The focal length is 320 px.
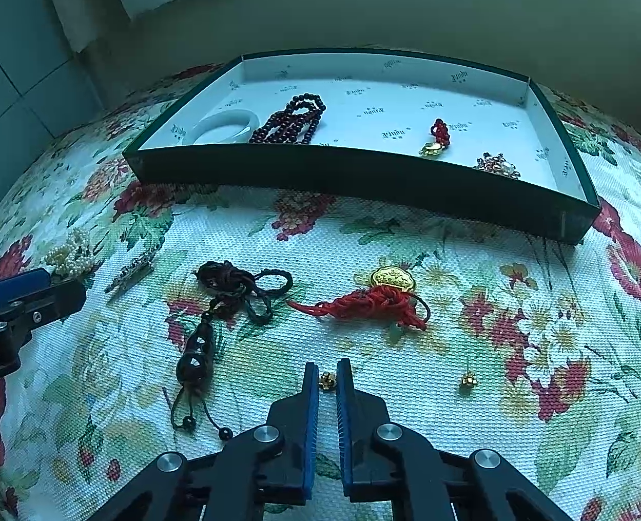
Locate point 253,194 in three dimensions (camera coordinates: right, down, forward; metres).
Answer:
(-0.044, -0.044, 0.202)

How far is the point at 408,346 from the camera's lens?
0.13 m

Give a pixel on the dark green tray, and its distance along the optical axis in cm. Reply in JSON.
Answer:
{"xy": [350, 171], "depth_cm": 17.1}

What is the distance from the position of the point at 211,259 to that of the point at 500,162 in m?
0.19

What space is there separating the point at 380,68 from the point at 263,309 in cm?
29.1

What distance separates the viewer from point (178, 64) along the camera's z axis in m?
0.55

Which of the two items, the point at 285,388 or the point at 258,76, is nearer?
the point at 285,388

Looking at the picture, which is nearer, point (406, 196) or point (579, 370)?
point (579, 370)

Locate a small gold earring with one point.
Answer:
(326, 380)

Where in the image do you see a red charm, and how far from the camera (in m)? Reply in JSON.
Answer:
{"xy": [439, 138], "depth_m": 0.208}

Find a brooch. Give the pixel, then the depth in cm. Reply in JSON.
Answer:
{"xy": [498, 165], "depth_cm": 17.5}

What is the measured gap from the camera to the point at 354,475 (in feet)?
0.20

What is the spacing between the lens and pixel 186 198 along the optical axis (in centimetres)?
21.1

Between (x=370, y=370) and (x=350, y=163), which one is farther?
(x=350, y=163)

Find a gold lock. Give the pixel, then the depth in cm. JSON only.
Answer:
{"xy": [393, 278], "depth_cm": 14.6}

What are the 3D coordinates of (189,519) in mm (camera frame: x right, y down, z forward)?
(-32, 59, 50)

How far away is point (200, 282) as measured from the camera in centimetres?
16.4

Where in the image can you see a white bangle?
(227,128)

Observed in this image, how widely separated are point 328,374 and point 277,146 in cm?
12.3

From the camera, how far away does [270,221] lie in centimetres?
18.5

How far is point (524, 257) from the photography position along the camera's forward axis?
151 mm

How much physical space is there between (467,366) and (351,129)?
194 millimetres

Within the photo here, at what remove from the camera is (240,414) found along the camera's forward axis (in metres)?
0.12
